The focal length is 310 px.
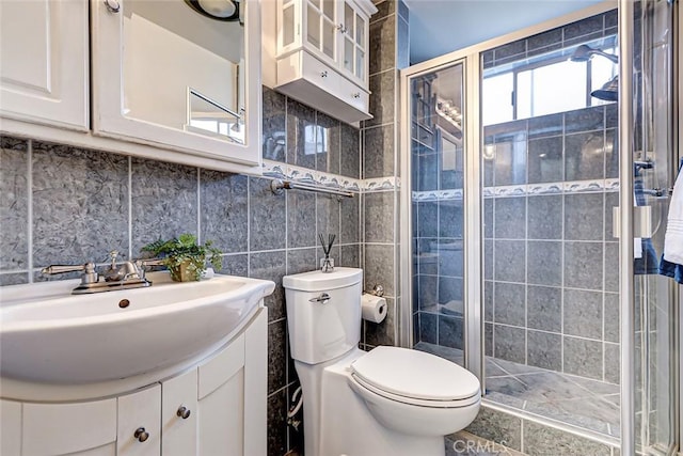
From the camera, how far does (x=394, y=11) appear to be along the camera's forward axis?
1759 mm

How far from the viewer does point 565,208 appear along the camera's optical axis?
192 centimetres

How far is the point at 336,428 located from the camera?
124 cm

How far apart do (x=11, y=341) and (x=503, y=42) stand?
6.55ft

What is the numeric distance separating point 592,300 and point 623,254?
113 centimetres

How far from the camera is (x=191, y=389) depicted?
28.0 inches

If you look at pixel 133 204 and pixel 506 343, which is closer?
pixel 133 204

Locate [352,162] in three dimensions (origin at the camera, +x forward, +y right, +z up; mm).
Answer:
(1799, 65, 379)

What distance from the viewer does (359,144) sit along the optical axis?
1.85 metres

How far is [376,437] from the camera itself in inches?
45.6

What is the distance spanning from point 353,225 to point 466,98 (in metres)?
0.91

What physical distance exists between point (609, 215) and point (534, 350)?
952 mm

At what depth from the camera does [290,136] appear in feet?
4.59

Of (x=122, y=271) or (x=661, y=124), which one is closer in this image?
(x=122, y=271)

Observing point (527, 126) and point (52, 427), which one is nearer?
point (52, 427)

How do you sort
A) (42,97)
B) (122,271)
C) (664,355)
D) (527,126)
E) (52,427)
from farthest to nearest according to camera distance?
(527,126) → (664,355) → (122,271) → (42,97) → (52,427)

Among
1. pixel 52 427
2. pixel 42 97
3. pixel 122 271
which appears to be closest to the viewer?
pixel 52 427

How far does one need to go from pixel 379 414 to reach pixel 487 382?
0.96 m

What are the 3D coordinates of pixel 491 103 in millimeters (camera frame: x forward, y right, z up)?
(1914, 930, 774)

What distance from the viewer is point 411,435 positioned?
1.11 m

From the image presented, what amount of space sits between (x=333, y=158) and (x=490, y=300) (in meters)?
1.42

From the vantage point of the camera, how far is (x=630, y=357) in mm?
986

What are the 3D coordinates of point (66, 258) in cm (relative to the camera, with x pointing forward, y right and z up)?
(75, -67, -8)
